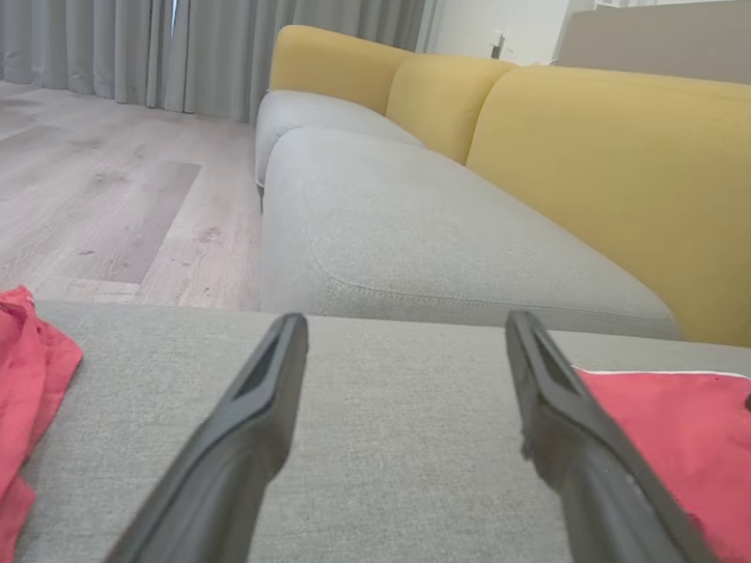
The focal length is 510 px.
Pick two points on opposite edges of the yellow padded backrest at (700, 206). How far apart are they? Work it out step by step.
Physical size ≈ 40.3 cm
Edges: (677, 321), (726, 84)
Size in pixels = sqrt((726 - 677)^2 + (321 - 84)^2) = 242 px
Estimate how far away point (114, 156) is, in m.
1.981
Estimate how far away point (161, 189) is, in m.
1.738
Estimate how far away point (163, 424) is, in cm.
24.3
